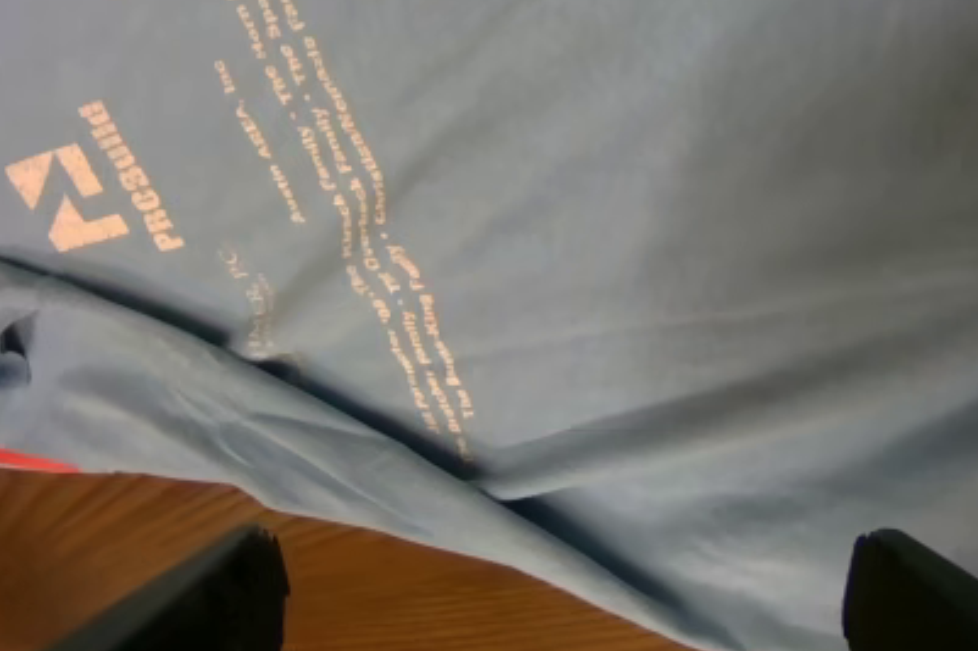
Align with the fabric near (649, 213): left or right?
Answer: right
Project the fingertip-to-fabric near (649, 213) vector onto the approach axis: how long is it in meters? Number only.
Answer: 0.136
